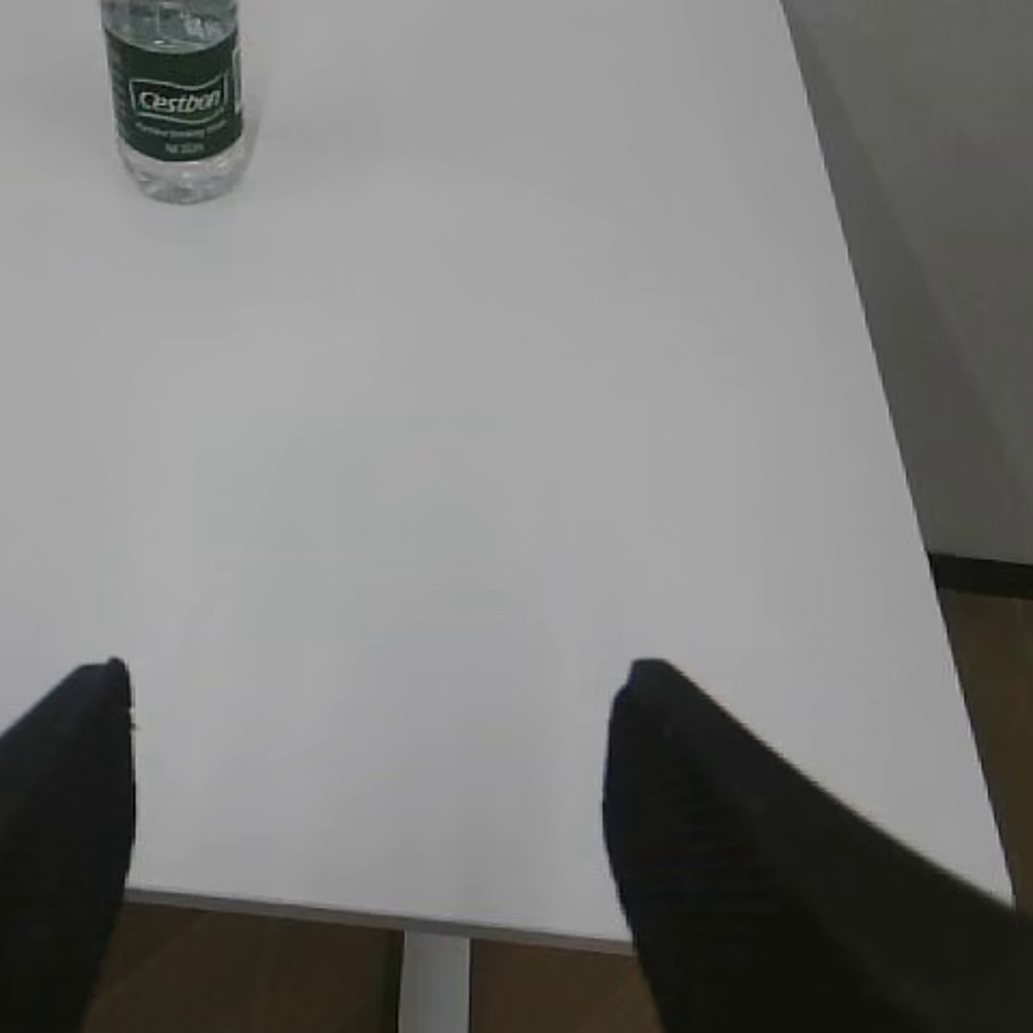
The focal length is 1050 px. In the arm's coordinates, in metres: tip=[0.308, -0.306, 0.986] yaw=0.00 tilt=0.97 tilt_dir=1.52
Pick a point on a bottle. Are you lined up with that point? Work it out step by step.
Bottle: at (171, 48)
Where the gripper would land, going straight down: (301, 960)
Gap right in the picture ≈ -0.059 m
Gap up in the picture ≈ 0.333 m
Picture right, in the arm's axes = (cos(yaw), sin(yaw)) = (cos(0.00), sin(0.00)) = (1.000, 0.000)
Picture up, in the arm's axes = (-sin(yaw), cos(yaw)) = (0.000, 1.000)
Move = gap right × picture right + gap up × picture up = -0.059 × (1.000, 0.000) + 0.333 × (0.000, 1.000) = (-0.059, 0.333) m
New position = tip + move = (0.308, -0.306) + (-0.059, 0.333) = (0.249, 0.027) m
Length of the move = √((-0.059)² + 0.333²) = 0.338 m
Lined up (within 0.02 m)? 0.338 ≥ 0.02, so no
